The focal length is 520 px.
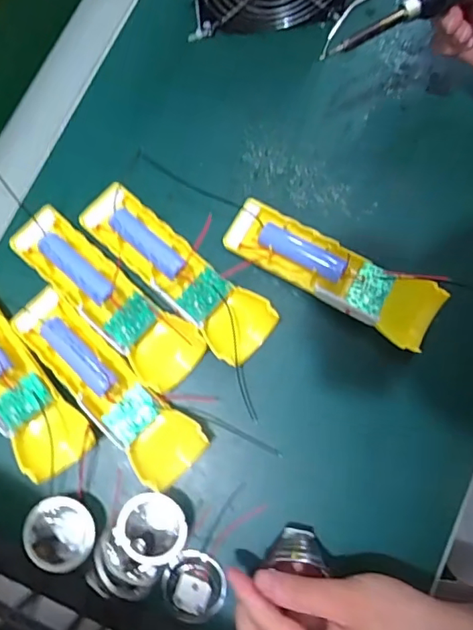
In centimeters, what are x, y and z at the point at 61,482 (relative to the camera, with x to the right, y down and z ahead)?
(-12.8, 12.2, 37.5)

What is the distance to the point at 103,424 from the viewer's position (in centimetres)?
35.3

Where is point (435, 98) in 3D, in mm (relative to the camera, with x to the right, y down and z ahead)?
(163, -178, 424)

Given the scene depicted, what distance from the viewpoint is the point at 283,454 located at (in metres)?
0.369

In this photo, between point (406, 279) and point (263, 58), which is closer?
point (406, 279)

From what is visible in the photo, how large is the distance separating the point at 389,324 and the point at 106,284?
20.7 cm

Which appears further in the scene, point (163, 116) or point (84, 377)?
point (163, 116)

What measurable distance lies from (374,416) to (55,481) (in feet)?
0.776

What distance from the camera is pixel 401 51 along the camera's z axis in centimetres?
42.5

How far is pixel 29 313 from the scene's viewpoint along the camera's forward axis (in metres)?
0.380

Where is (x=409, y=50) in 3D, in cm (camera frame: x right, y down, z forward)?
(14.2, -21.7, 42.5)

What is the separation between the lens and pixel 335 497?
365 millimetres

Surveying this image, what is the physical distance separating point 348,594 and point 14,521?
230 millimetres

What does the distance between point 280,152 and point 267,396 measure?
0.195 m

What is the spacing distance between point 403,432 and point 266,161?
0.233 metres

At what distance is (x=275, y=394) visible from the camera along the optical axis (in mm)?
379

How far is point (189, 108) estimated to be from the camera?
0.428m

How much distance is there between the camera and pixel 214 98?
429 mm

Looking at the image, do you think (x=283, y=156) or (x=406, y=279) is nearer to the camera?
(x=406, y=279)

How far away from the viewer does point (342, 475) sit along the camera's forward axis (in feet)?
1.205

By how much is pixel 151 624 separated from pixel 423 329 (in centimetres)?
27.8
